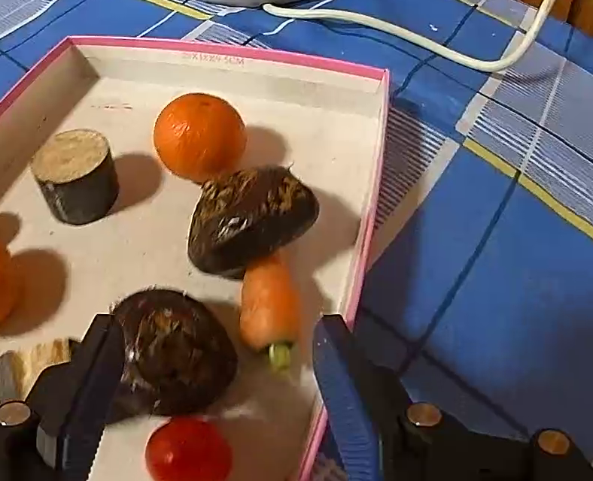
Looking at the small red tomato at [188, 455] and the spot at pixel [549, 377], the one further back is the spot at pixel [549, 377].
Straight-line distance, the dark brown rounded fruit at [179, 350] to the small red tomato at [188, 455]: 3.3 cm.
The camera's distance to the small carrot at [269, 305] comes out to 14.9 cm.
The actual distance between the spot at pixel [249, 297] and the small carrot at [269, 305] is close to 0.8 cm.
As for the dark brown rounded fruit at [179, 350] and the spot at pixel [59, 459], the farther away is the dark brown rounded fruit at [179, 350].
